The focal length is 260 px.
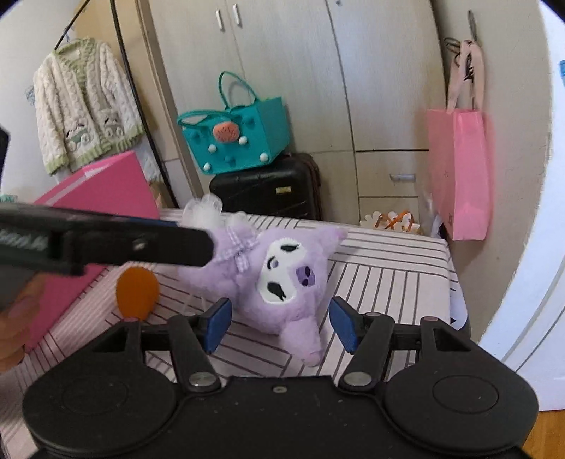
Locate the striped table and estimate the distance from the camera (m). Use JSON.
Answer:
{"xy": [388, 268], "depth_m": 0.202}

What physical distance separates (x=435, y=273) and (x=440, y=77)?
82.8 cm

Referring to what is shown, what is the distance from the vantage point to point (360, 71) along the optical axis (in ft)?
2.321

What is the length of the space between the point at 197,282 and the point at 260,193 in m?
0.711

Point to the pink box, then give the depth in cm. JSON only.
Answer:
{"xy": [106, 184], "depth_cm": 27.6}

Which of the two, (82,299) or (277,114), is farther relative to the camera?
(277,114)

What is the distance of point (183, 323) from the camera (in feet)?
0.292

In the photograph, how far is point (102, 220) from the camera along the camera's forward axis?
86mm

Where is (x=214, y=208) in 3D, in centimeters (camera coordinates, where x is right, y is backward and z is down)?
(-5.6, -22.3, -3.1)

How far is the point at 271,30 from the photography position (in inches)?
27.26

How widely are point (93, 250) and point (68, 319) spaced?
23.1cm

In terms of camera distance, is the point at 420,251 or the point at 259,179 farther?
the point at 259,179

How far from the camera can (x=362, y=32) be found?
2.017ft

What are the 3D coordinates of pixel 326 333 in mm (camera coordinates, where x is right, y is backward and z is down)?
(31, -165, 58)

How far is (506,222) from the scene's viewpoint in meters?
0.322

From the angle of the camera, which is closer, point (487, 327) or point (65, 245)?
point (65, 245)

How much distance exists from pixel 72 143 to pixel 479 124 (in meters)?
1.402

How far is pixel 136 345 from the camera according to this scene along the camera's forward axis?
6.7 cm

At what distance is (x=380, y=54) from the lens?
2.125 feet
